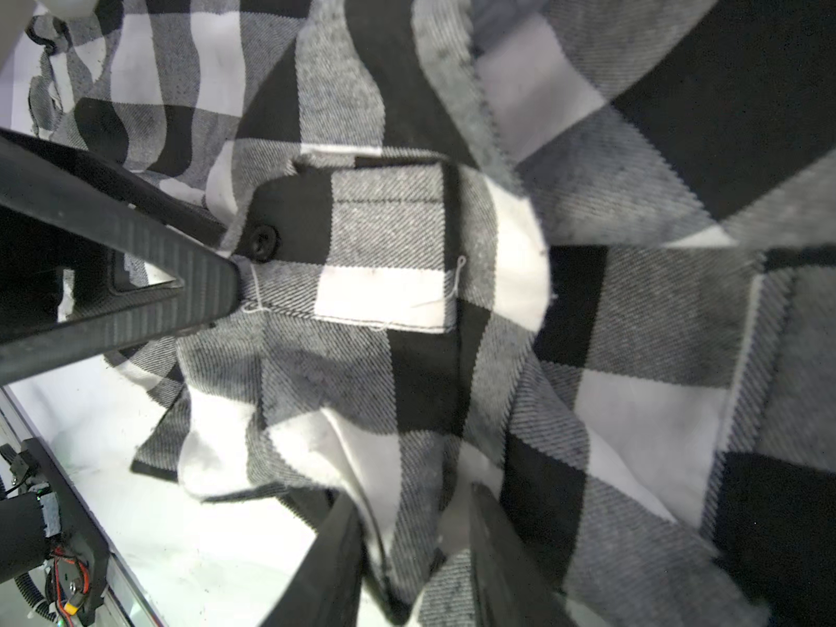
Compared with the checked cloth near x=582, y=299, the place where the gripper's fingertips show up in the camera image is lower.
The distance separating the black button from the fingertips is 0.086 metres.
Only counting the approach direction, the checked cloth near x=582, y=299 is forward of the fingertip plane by 0.023 metres.
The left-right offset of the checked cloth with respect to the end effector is 0.047 metres to the right.
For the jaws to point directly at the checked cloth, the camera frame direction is up.
